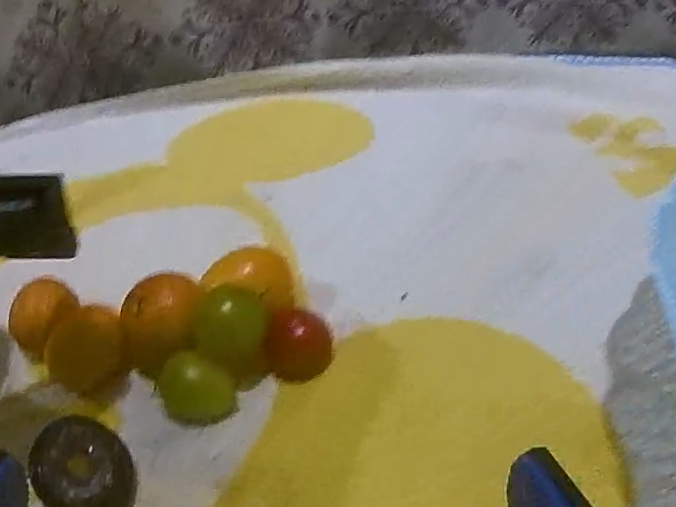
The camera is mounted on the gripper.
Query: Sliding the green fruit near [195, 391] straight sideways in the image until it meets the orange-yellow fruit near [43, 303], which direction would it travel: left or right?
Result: left
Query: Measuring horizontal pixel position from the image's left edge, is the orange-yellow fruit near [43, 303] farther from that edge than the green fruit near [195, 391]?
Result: no
